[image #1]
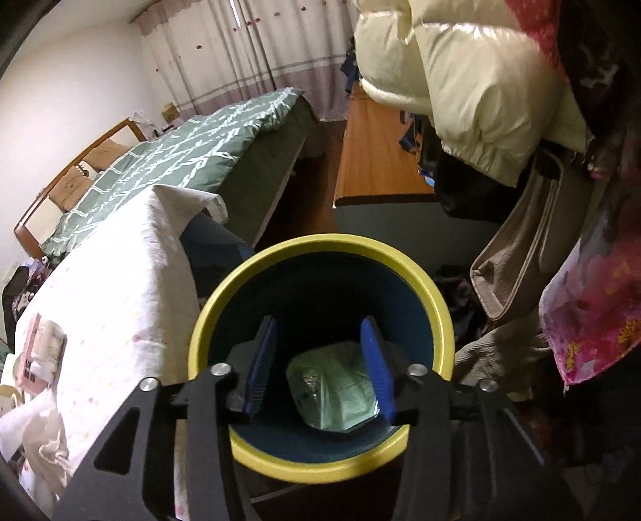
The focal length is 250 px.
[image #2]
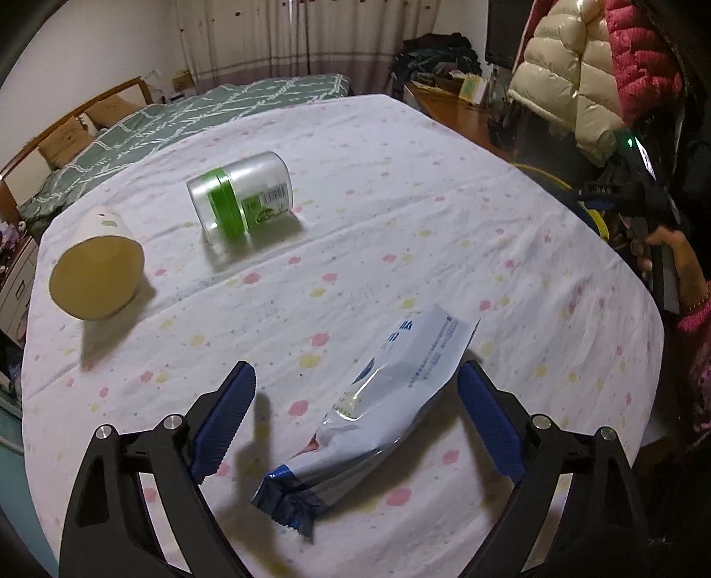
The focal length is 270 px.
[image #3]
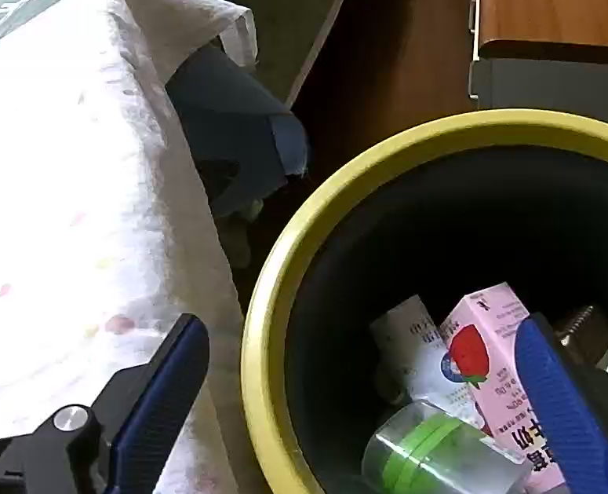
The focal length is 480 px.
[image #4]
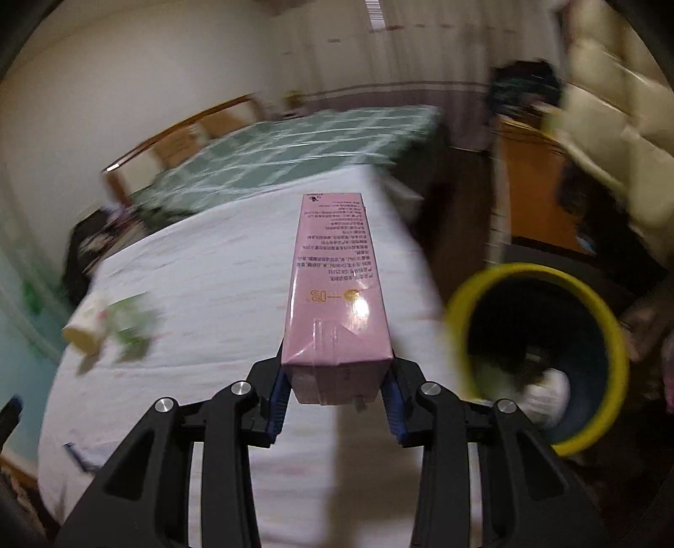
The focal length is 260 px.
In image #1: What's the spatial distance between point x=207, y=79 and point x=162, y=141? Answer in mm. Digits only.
1232
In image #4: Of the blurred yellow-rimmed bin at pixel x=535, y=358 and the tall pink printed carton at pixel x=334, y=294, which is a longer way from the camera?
blurred yellow-rimmed bin
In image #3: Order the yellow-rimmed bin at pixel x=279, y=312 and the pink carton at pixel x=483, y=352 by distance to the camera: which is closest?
yellow-rimmed bin
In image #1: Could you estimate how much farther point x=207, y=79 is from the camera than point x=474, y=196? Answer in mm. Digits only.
1892
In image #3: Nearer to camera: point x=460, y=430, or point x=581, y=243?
point x=460, y=430
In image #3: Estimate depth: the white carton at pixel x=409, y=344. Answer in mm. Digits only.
286
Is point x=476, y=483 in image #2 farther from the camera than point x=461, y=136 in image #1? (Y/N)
N
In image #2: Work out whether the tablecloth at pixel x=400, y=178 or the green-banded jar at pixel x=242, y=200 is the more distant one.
tablecloth
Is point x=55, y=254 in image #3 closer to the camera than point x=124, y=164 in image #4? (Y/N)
Y
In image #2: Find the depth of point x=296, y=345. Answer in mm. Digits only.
140
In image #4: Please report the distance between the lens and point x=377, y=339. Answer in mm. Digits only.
88
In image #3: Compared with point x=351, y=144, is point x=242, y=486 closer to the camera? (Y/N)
Y
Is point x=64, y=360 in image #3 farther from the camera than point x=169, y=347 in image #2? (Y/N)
Y
